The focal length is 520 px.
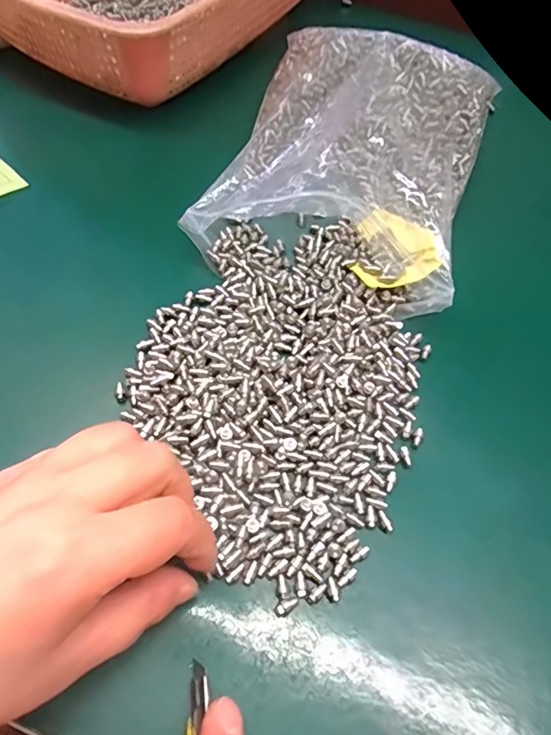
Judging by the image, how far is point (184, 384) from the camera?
0.267 metres

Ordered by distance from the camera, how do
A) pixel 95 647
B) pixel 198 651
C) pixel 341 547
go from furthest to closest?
pixel 341 547, pixel 198 651, pixel 95 647

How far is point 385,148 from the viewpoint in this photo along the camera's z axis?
1.219 feet

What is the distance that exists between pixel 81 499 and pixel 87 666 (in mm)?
60

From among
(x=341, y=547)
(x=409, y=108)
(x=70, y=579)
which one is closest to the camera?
(x=70, y=579)

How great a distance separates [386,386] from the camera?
0.913ft

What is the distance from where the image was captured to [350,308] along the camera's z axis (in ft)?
0.975

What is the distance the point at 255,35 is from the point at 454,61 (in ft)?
0.544

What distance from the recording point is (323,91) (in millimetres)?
385

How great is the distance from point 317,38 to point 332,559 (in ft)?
1.210

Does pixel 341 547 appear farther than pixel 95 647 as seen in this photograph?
Yes

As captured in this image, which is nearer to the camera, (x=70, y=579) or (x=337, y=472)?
(x=70, y=579)

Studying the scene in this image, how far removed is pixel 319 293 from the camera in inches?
12.03

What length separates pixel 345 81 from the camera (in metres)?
0.385

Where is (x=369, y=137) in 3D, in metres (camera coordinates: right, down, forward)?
(0.068, -0.166, 0.378)

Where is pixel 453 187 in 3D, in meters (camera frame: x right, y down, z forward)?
(0.117, -0.118, 0.344)

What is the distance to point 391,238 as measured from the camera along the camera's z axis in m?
0.324

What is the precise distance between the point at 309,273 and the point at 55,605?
22.2 centimetres

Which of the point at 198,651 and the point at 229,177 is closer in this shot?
the point at 198,651

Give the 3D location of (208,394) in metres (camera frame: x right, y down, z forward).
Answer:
(-0.034, 0.013, 0.264)

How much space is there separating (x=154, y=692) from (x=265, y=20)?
1.573ft

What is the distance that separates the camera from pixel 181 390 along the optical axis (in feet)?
0.869

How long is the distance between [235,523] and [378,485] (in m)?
0.070
